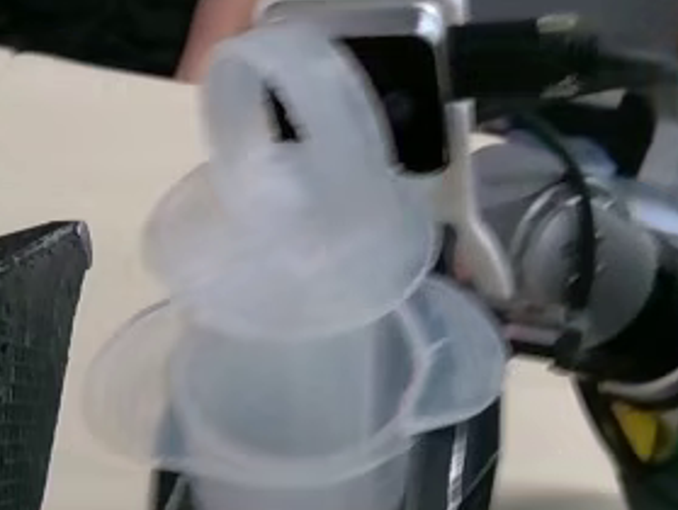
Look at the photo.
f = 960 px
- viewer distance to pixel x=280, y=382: 129 millimetres
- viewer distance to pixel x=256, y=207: 124 millimetres
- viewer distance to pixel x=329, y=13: 199 millimetres
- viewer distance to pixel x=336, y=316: 128 millimetres
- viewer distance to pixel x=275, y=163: 124 millimetres
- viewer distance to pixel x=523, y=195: 300 millimetres
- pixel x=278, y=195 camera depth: 124 millimetres
